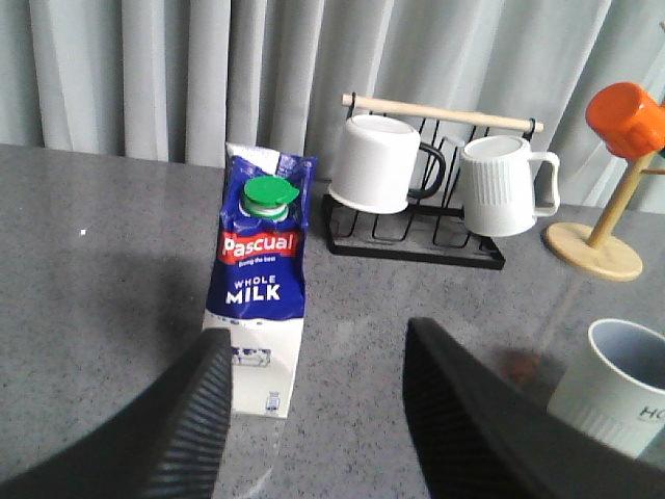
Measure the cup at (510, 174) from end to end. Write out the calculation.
True size ≈ 11.5 cm
Edges: (510, 136), (510, 235)
Size in the image = 235 - 136 = 99 px
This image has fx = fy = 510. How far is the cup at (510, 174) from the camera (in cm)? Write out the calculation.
Distance from the camera = focal length × true size / size in the image = 510 × 11.5 / 99 = 59.2 cm
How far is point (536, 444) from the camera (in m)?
0.070
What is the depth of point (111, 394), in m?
0.398
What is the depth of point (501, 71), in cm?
77.4
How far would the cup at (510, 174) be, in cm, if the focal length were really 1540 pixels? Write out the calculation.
Distance from the camera = focal length × true size / size in the image = 1540 × 11.5 / 99 = 178.9 cm
